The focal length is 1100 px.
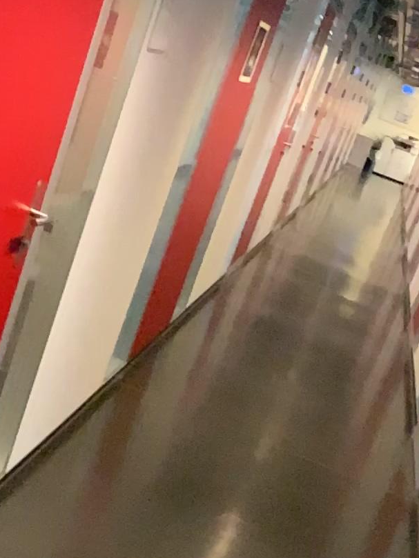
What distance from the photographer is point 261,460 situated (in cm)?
472

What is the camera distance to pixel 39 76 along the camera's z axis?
2.49 meters

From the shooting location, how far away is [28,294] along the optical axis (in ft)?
10.7

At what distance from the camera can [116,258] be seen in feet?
13.8

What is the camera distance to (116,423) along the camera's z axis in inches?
181
